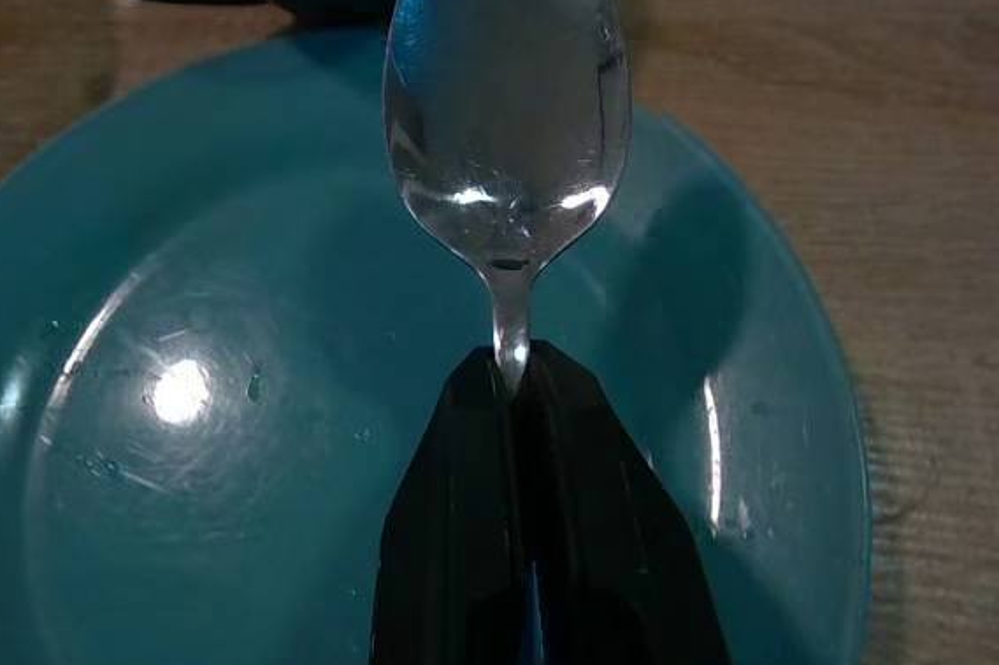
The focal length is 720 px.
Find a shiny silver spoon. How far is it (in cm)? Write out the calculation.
Pixel: (504, 83)
Endpoints: (387, 133), (629, 133)
Span in pixels = 629 - 387 = 242 px
Actual span: about 4.0 cm
Depth = focal length * actual span / span in pixels = 720 * 4.0 / 242 = 11.9 cm
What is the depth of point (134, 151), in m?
0.17
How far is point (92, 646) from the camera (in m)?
0.13
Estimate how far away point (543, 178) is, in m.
0.12
